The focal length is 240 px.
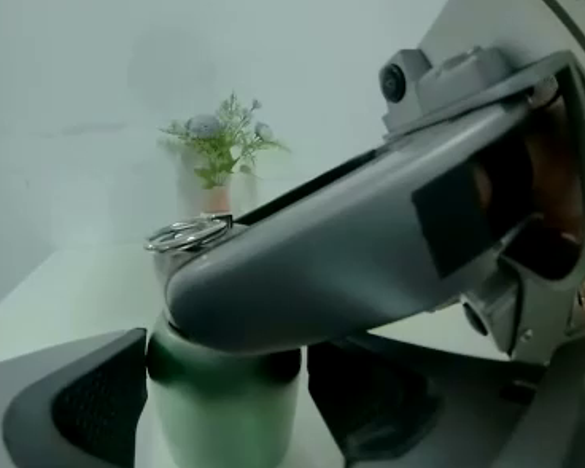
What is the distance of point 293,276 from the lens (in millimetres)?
51

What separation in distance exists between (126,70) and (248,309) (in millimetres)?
620

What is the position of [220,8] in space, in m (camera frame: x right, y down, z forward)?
(-0.153, -0.604, 0.467)

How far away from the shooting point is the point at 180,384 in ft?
0.29

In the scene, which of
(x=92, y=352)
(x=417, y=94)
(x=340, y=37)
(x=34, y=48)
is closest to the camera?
(x=92, y=352)

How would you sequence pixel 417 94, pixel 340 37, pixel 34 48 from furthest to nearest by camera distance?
1. pixel 340 37
2. pixel 34 48
3. pixel 417 94

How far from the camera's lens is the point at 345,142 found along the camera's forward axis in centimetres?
76.9

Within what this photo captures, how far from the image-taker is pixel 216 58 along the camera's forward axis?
496 millimetres

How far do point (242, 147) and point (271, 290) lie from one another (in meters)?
0.49

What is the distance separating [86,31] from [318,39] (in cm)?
66.3

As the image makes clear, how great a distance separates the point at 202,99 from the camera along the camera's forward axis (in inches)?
19.72

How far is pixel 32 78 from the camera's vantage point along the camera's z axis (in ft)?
0.86

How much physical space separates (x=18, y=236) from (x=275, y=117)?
2.423ft

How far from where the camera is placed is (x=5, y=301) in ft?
0.60

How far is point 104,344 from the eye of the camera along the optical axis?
72 mm

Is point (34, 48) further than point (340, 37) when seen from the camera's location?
No

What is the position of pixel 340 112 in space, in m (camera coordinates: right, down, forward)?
(0.170, -0.383, 0.734)

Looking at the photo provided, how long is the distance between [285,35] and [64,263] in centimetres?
82.7

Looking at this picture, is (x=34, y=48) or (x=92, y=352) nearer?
(x=92, y=352)

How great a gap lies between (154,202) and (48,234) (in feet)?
0.91

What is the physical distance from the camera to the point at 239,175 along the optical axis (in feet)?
1.77

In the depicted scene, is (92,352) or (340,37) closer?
(92,352)

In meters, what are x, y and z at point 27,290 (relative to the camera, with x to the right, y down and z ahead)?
(-0.397, 0.103, 0.226)
